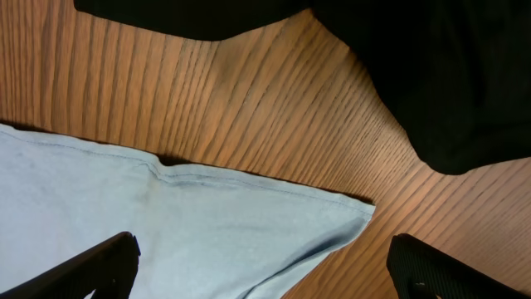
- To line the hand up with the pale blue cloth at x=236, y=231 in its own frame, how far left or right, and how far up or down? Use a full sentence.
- To center the pale blue cloth at x=236, y=231 on the tool axis, the gripper moves 1.0 in to the left and 4.1 in down.
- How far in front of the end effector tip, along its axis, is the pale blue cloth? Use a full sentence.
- Depth-wise, along the approach, the pale blue cloth lies in front of the fingers by 4.9 in.
